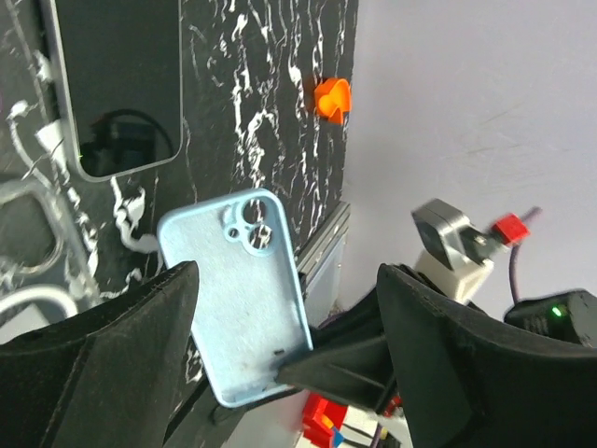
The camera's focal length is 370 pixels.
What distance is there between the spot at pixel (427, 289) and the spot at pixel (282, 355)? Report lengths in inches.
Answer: Measured point to point, the spot at pixel (427, 289) and the spot at pixel (282, 355) are 7.0 in apart.
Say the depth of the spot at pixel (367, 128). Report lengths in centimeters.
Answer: Relative to the camera, the spot at pixel (367, 128) sits at a depth of 55.8 cm.
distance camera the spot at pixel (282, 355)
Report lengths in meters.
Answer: The estimated depth of the spot at pixel (282, 355) from the camera is 0.266 m.
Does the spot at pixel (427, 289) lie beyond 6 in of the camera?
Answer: No
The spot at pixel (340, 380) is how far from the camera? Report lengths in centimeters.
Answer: The range from the camera to the spot at pixel (340, 380) is 26.8 cm.
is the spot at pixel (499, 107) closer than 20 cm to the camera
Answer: No
